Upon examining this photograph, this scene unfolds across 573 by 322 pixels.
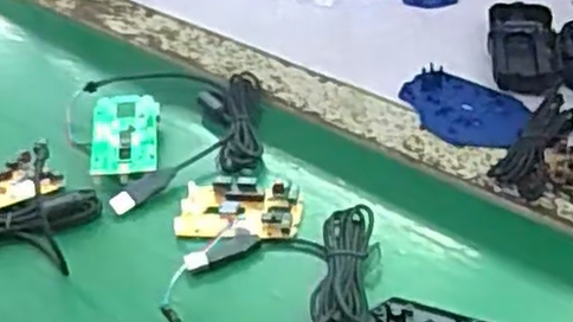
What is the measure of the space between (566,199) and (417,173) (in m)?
0.101

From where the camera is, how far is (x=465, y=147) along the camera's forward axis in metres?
0.569

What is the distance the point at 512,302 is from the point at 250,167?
20.0cm

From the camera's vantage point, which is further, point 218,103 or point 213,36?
point 213,36

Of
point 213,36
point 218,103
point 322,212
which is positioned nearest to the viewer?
point 322,212

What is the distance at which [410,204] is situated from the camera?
53.4 cm

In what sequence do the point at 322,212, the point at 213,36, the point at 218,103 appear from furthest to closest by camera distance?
the point at 213,36, the point at 218,103, the point at 322,212

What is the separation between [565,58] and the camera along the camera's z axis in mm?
632

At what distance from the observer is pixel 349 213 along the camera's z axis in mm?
516

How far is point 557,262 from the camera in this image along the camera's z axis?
483 millimetres

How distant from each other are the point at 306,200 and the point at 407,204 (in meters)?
0.067

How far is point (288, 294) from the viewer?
0.486 meters

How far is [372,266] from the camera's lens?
1.608 ft

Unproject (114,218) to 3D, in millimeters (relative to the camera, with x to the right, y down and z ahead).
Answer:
(-114, 38, 557)

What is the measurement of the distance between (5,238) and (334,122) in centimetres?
24.1

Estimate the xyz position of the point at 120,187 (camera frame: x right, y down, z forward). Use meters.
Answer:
(-0.113, 0.018, 0.567)

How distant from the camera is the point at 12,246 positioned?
54.6cm

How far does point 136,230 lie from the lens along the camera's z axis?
54.7cm

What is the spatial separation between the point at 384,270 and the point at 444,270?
0.119ft

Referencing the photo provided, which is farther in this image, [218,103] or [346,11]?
[346,11]

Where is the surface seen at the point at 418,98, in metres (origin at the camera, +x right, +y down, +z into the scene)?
(0.101, -0.048, 0.619)

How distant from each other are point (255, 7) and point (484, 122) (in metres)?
0.283
